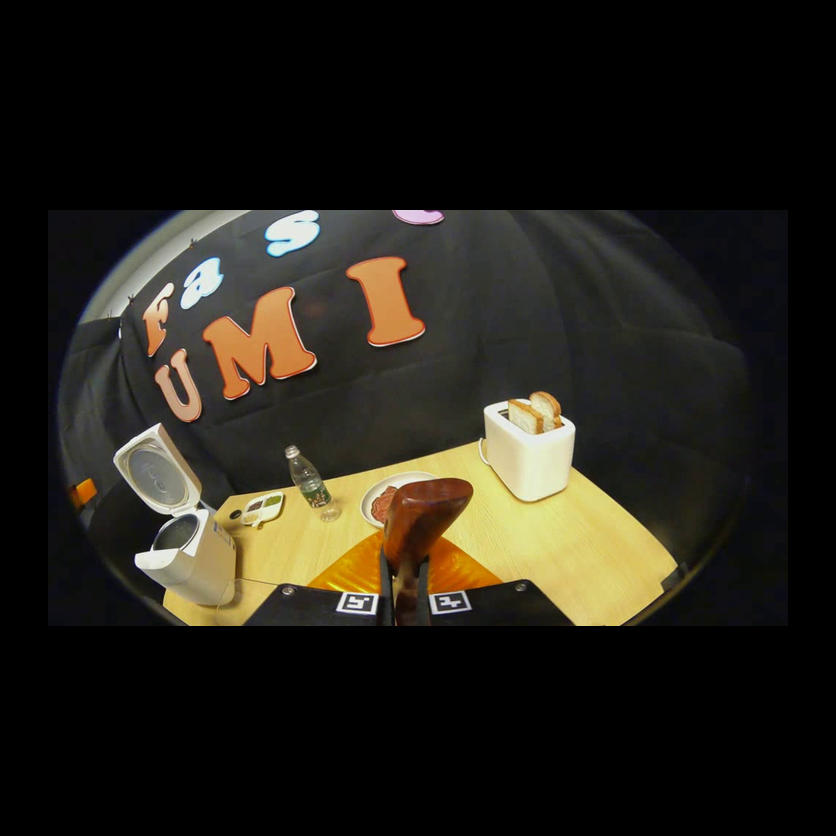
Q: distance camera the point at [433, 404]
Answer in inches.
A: ~26.8 inches
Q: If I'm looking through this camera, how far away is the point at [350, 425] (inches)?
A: ~26.6 inches
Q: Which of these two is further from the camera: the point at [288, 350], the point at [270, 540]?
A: the point at [288, 350]
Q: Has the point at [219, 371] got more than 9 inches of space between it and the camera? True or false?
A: true
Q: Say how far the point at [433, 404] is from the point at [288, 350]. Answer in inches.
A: ~18.1 inches
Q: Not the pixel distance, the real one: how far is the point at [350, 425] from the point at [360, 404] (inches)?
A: ~3.2 inches
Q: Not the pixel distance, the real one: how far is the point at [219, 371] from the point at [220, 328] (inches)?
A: ~6.4 inches
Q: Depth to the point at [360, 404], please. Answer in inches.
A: ~25.8 inches
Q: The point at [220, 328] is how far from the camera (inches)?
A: ~19.3 inches
